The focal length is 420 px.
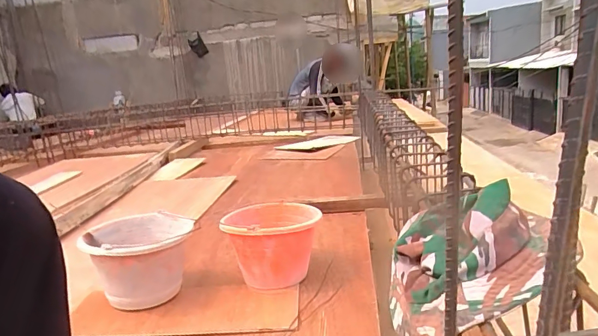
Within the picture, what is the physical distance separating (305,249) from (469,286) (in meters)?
0.606

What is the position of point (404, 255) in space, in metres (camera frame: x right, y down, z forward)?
(0.143, 0.119, 0.569)

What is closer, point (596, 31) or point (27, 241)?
point (596, 31)

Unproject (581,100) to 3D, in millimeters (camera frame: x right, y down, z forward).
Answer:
(138, -33, 205)

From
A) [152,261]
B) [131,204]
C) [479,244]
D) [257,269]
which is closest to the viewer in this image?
[479,244]

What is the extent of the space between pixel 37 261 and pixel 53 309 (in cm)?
5.8

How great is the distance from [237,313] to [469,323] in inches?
25.19

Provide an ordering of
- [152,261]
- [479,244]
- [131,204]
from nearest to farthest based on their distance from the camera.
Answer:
[479,244]
[152,261]
[131,204]

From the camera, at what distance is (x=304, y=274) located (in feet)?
3.455

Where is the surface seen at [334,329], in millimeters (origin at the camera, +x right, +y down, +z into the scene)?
(73, 330, 853)

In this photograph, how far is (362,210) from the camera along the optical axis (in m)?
1.607

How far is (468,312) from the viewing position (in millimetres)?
419

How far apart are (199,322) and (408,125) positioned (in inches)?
42.46

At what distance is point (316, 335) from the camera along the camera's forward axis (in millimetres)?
836

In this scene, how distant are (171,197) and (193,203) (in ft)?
0.527

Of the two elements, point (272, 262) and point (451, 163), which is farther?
point (272, 262)

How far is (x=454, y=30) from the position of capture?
0.326 meters

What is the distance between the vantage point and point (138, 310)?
966 millimetres

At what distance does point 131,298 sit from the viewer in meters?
0.936

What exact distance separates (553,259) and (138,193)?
2050 millimetres

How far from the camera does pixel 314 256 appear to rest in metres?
1.206

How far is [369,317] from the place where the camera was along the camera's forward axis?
0.871 meters

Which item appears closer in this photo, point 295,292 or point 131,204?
point 295,292
